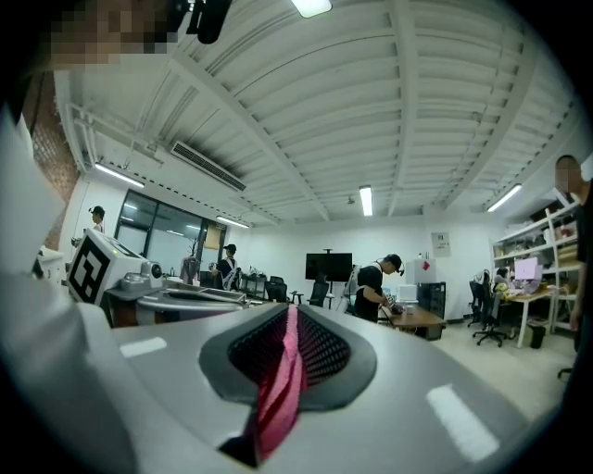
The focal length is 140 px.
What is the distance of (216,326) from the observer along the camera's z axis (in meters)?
0.056

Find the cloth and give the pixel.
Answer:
[281, 393]
